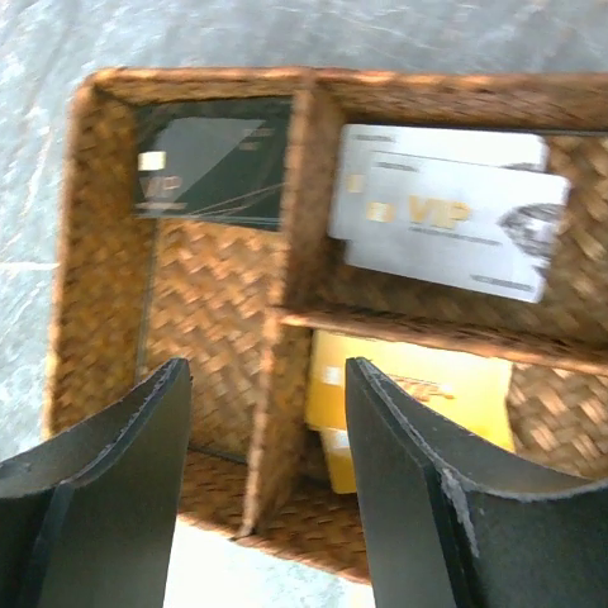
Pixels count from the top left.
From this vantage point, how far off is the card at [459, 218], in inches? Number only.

9.5

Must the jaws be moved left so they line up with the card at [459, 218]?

No

